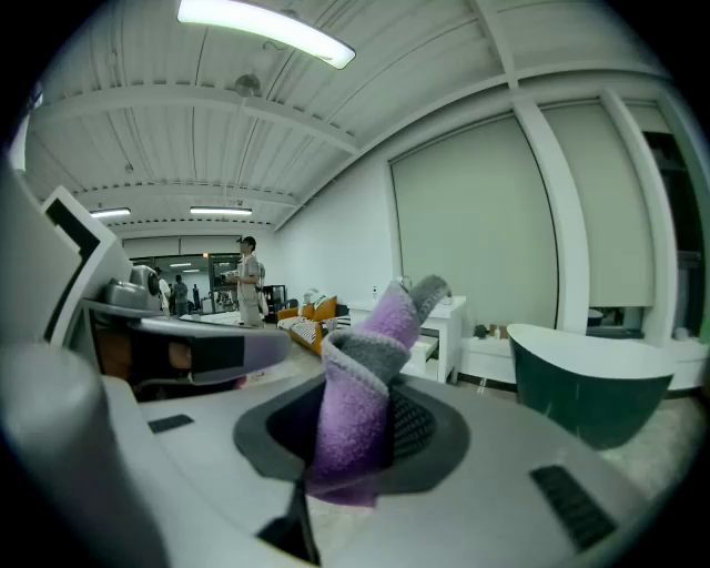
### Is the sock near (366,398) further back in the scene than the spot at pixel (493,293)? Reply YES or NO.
NO

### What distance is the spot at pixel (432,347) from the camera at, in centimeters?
~102.9 cm

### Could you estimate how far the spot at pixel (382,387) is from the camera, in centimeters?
~7.2 cm

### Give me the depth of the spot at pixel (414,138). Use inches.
~58.3 in

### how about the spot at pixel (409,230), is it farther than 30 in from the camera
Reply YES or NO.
YES

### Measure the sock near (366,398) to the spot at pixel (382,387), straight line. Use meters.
~0.009 m

